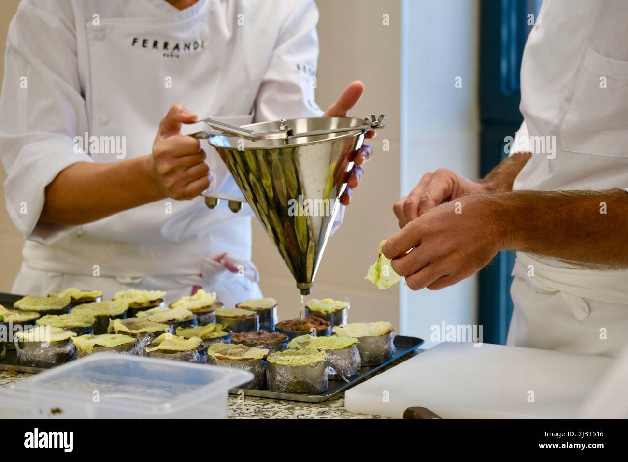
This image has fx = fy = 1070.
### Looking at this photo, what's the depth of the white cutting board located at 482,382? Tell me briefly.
118 centimetres or so.

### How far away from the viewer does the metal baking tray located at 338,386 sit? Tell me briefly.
Around 118 centimetres.

